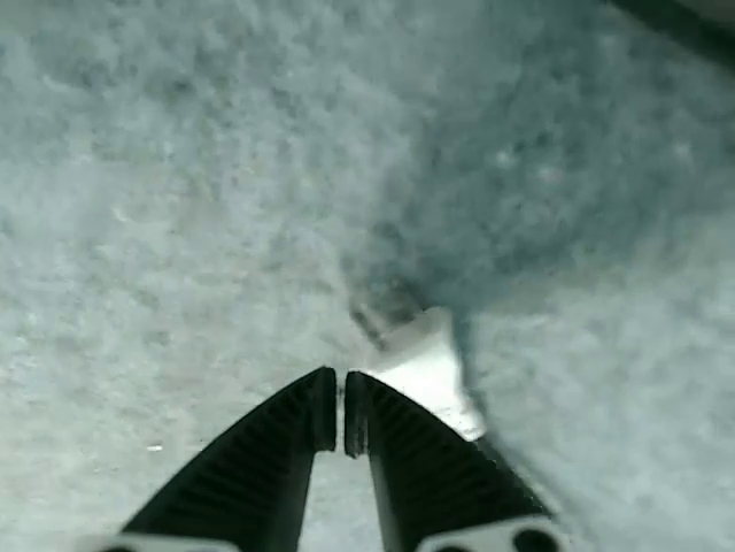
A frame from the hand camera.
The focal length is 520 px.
- closest to lens, the spot at pixel x=451, y=484 or the spot at pixel x=519, y=230: spot at pixel x=451, y=484
- closer to viewer the spot at pixel x=69, y=485 vs the spot at pixel x=307, y=351: spot at pixel x=307, y=351
- the white plug at x=427, y=370 camera distance (millimetres): 142
- the spot at pixel x=219, y=153 distance from viewpoint (millimetres): 122
- the spot at pixel x=196, y=209 distance from lens (millimetres): 128
